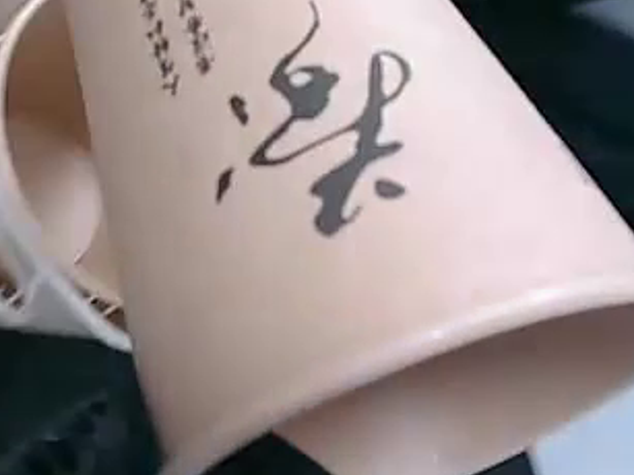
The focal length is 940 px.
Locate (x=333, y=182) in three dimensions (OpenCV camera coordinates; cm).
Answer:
(0.2, -0.6, 10.9)

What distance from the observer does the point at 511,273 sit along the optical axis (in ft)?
0.330

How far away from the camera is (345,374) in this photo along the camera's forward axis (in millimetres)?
97

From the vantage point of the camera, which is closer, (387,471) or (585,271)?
(585,271)

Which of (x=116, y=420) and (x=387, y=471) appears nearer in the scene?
(x=116, y=420)

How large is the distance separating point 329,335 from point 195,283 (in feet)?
0.072

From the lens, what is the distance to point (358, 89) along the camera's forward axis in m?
0.116

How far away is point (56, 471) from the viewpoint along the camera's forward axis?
0.108 m

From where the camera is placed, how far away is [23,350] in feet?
1.150

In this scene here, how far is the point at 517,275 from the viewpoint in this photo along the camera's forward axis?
0.330 ft

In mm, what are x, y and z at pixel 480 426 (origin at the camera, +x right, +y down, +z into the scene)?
(27, 32, 160)

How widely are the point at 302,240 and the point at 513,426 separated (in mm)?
69

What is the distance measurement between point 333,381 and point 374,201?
0.071ft

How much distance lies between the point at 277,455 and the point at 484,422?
0.185 feet

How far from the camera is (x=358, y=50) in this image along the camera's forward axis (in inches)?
4.71

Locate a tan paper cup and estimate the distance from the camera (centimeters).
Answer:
(343, 207), 10.7 centimeters

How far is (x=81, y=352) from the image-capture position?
367 mm
